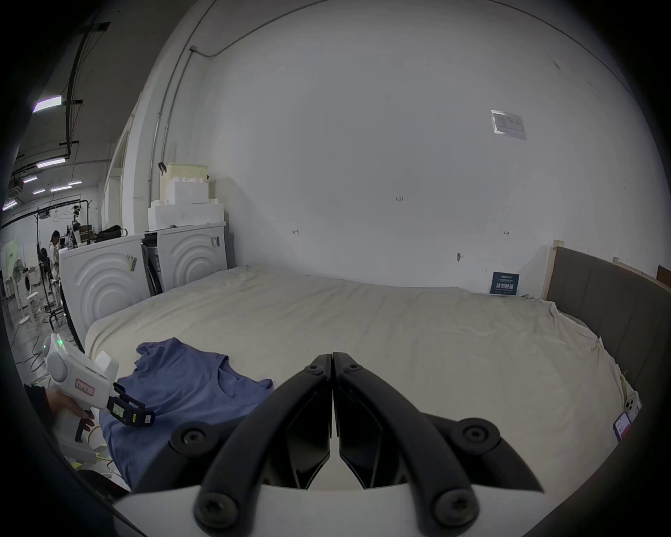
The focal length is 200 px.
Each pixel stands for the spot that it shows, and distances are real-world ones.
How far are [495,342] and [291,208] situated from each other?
1270mm

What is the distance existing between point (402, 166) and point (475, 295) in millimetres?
768

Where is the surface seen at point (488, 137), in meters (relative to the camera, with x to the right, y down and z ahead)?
(0.820, -0.706, 0.695)

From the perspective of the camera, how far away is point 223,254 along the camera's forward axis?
53.76 inches

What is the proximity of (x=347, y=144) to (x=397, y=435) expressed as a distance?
123.4 cm

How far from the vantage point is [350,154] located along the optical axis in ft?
3.33

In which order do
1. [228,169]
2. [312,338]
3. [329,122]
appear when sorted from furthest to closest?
[228,169]
[329,122]
[312,338]

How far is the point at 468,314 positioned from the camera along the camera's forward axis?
649 millimetres

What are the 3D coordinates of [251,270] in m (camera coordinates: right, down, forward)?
(-0.565, 0.009, 1.255)

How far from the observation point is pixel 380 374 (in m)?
0.41

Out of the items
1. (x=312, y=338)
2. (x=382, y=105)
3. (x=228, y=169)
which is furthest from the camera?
(x=228, y=169)

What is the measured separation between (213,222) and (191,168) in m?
0.50

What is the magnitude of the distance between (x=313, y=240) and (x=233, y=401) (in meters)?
1.02

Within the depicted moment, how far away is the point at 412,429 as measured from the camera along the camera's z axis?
0.04 meters

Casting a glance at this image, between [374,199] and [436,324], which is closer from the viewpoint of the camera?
[436,324]

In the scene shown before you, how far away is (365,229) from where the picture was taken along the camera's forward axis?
3.577 feet

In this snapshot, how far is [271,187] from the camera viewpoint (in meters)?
1.26

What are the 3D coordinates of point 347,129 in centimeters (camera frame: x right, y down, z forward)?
(6.6, -82.2, 98.0)

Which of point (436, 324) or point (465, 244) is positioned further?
point (465, 244)

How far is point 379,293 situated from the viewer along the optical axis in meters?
0.91

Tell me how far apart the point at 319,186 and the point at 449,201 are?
742mm

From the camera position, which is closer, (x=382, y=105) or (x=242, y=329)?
(x=242, y=329)

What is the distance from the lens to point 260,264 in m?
1.41
